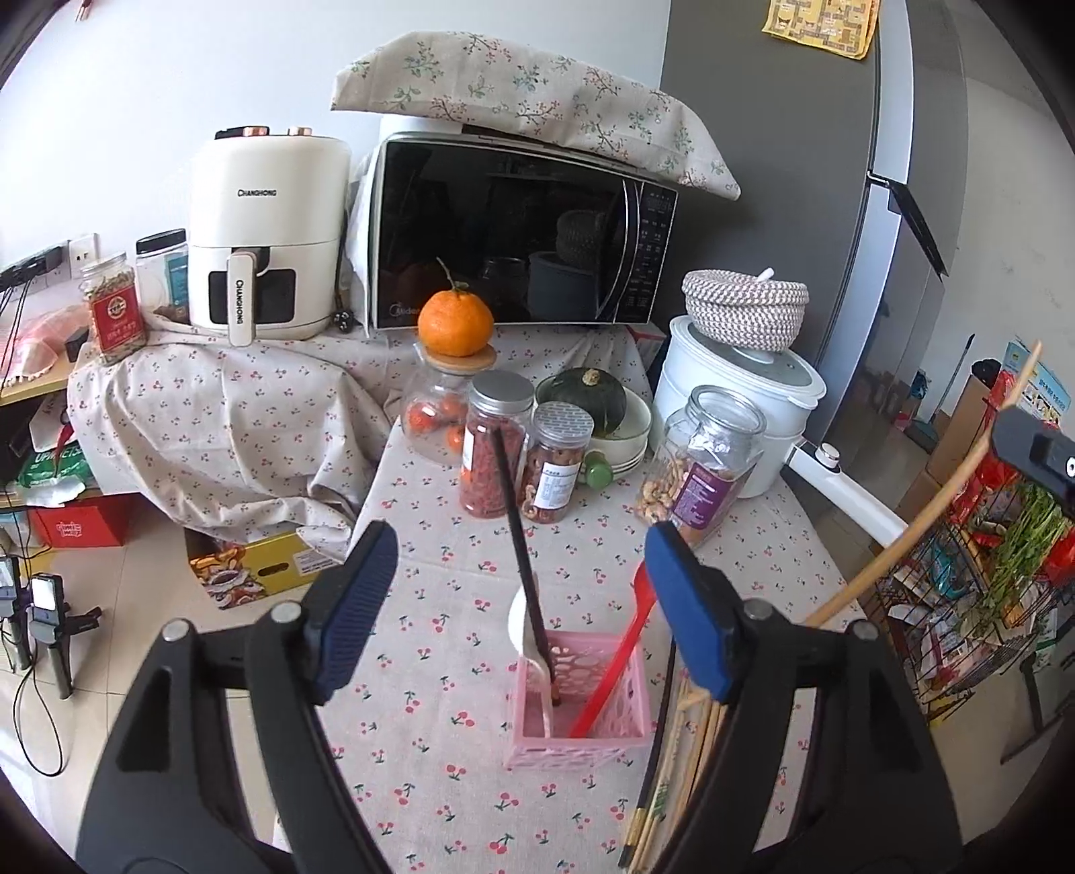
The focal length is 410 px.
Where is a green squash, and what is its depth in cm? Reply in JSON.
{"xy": [591, 390], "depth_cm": 48.2}
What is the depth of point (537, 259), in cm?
55.8
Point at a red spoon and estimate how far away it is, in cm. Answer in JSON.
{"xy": [591, 708], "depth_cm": 22.2}
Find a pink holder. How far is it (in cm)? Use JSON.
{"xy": [580, 653], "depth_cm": 23.5}
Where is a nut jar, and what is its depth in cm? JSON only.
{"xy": [707, 456], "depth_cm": 37.6}
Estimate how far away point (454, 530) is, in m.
0.41
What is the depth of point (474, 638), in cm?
31.4
